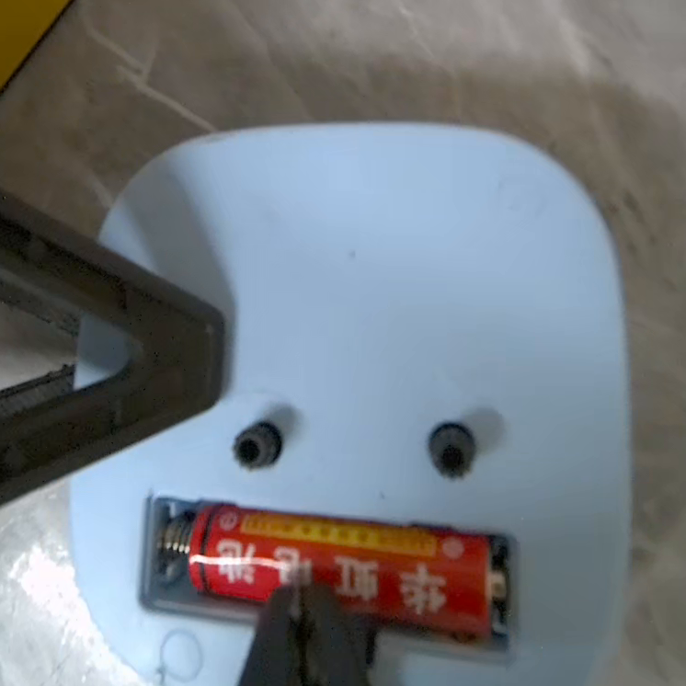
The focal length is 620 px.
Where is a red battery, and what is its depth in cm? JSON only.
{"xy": [425, 578], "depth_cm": 9.0}
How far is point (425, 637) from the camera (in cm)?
9.1
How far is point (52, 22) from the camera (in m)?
0.164
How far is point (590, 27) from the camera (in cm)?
13.3
